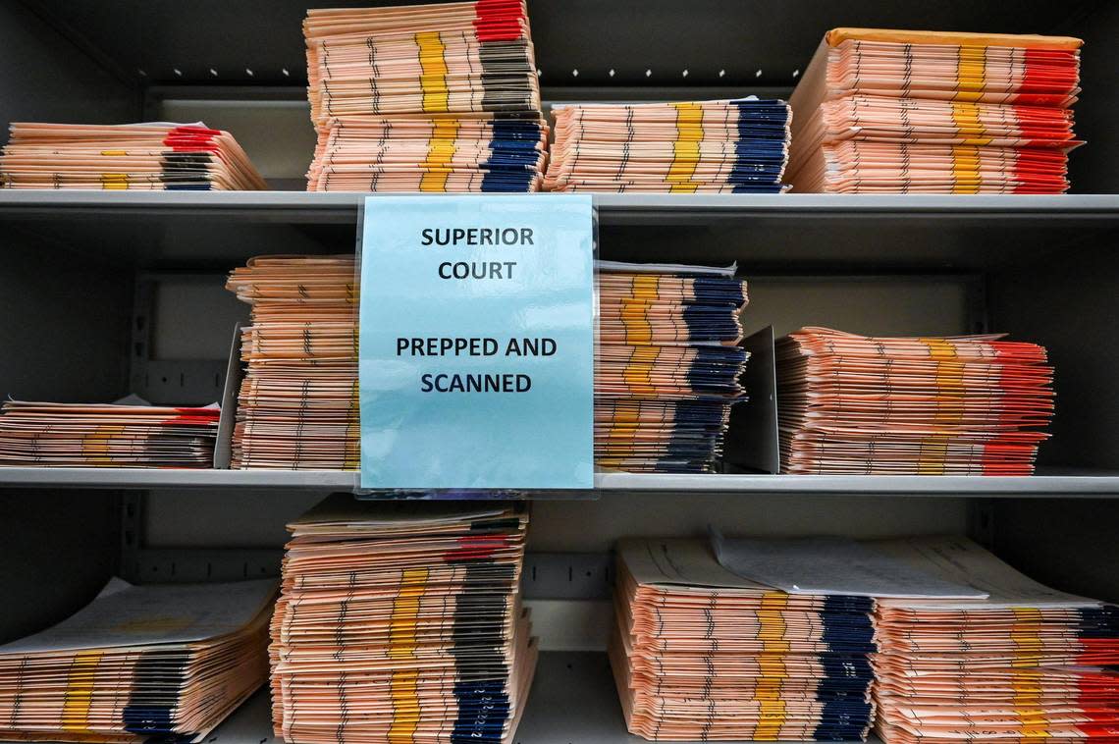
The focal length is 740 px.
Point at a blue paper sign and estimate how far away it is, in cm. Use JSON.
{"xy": [478, 342], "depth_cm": 66.4}
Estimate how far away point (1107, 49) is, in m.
0.779
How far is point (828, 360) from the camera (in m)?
0.710
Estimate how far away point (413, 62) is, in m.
0.745
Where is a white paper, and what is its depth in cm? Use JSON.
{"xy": [833, 568], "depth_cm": 81.8}
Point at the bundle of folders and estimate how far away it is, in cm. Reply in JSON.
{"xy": [934, 113], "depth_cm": 73.8}
